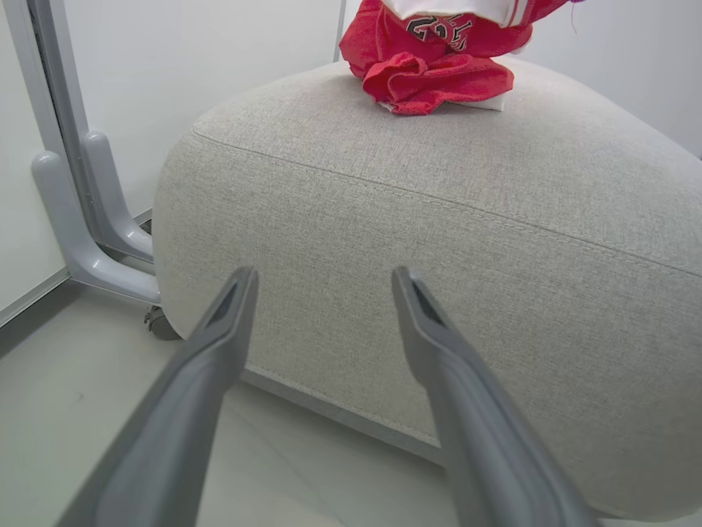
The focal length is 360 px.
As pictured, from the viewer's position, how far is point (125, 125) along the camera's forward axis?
0.518m

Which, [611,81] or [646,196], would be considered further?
[611,81]

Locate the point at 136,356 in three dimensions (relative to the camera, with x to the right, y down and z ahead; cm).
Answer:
(-29.9, 13.0, 48.4)

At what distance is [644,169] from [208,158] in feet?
1.127

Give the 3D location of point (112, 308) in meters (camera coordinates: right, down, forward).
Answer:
(-0.376, 0.071, 0.542)

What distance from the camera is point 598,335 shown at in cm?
22.9

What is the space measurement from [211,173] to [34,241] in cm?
33.0

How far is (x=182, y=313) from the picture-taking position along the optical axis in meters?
0.357

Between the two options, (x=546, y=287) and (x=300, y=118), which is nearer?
(x=546, y=287)

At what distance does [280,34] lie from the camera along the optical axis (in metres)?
0.860

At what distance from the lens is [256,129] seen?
284 mm

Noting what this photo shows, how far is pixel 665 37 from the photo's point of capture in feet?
3.289

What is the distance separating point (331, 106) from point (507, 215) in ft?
0.571

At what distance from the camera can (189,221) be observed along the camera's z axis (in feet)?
0.965

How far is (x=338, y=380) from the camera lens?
0.325m

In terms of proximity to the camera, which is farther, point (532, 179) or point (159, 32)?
point (159, 32)

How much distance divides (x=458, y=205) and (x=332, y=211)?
86 mm

